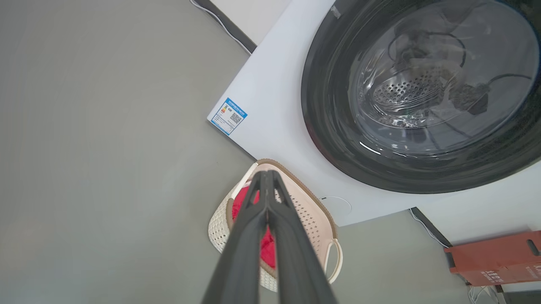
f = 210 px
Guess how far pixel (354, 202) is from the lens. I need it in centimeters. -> Roughly 66.1 centimeters from the viewpoint.
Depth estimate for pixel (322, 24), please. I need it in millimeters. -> Estimated at 371 millimeters.
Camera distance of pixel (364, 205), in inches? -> Somewhere near 25.8 inches.
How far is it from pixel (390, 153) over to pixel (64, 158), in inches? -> Roughly 26.9 inches.
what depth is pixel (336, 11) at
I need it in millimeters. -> I'd say 347 millimeters.
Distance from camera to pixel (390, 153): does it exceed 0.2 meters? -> yes
